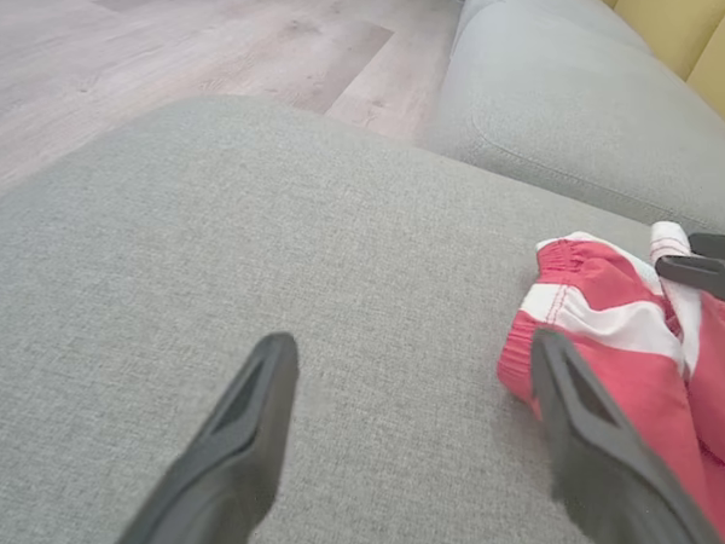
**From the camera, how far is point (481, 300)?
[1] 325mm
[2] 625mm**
[1] 325mm

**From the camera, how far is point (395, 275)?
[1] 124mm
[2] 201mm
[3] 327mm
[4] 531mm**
[3] 327mm

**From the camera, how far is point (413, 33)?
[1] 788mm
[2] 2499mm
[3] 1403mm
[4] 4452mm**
[2] 2499mm

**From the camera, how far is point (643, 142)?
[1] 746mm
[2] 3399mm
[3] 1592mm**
[1] 746mm

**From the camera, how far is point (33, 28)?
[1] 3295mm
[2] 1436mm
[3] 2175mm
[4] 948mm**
[2] 1436mm

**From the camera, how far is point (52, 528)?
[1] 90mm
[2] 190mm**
[2] 190mm

